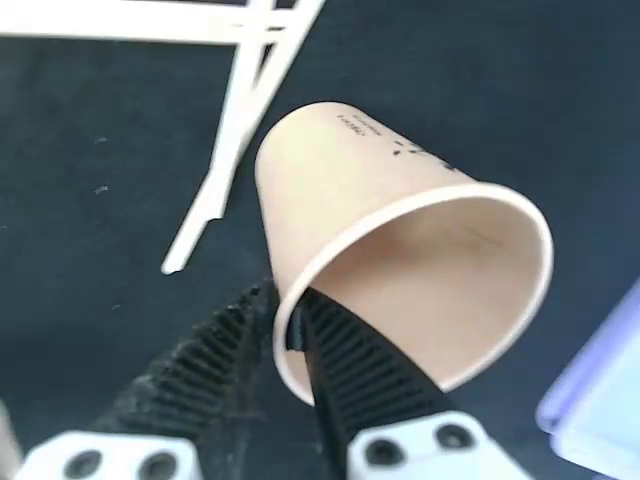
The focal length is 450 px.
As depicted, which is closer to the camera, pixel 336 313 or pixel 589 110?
pixel 336 313

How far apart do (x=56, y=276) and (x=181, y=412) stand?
0.141 meters

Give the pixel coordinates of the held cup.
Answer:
(400, 241)

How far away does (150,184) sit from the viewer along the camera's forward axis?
0.623 feet

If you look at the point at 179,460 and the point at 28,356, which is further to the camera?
the point at 28,356

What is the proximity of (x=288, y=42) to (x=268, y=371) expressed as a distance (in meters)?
0.160

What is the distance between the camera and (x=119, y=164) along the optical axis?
0.607 feet

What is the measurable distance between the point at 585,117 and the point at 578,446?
247 mm

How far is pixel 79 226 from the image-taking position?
192 mm

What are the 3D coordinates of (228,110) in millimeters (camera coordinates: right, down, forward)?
(-35, -50, 184)

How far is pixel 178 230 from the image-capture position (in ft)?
0.656

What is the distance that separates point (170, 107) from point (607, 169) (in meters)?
0.208

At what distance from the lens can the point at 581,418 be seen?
314mm

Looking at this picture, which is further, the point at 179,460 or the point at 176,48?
the point at 176,48

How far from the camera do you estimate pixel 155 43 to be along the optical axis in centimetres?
17.1

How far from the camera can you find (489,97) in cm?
20.1

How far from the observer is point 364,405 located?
0.090 metres

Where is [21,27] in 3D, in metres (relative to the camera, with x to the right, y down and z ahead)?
(-0.104, -0.073, 0.160)
